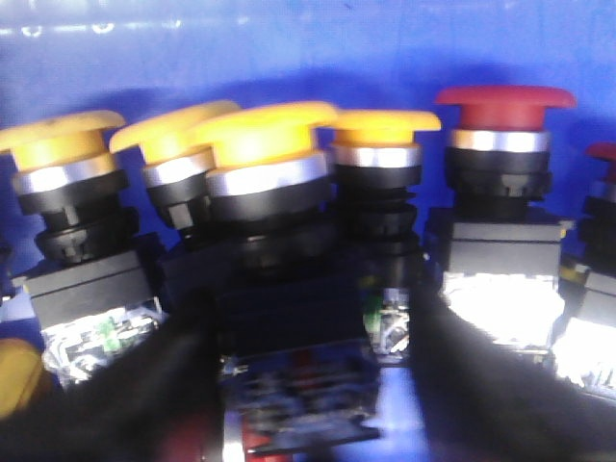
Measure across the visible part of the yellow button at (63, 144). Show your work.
Actual size ≈ 1.2 cm
Opposite edges: (58, 118), (68, 163)
Size in the image = √((68 - 58)² + (163 - 118)²) = 46 px
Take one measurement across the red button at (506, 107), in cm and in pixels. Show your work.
Actual size ≈ 1.2 cm
Opposite edges: (506, 85), (506, 130)
Size in the image = 130 - 85 = 45 px
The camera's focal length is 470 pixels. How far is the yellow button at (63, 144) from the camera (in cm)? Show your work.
Depth = focal length · actual size / size in the image = 470 · 1.2 / 46 = 12.3 cm
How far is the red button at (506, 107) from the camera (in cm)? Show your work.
Depth = focal length · actual size / size in the image = 470 · 1.2 / 45 = 12.5 cm
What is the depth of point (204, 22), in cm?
14.7
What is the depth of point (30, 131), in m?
0.116
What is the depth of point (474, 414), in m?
0.072
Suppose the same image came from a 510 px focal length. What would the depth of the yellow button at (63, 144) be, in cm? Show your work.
Depth = focal length · actual size / size in the image = 510 · 1.2 / 46 = 13.3 cm
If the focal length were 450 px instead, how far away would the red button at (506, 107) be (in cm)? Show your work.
Depth = focal length · actual size / size in the image = 450 · 1.2 / 45 = 12.0 cm
